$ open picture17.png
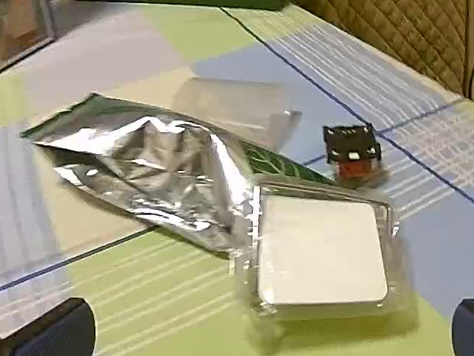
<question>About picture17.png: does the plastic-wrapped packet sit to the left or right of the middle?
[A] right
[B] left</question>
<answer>A</answer>
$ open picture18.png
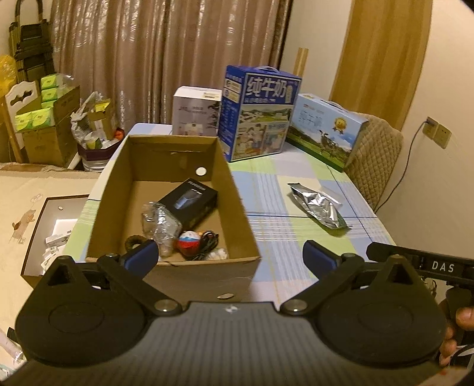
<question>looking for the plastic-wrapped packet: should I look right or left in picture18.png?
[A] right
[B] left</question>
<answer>B</answer>
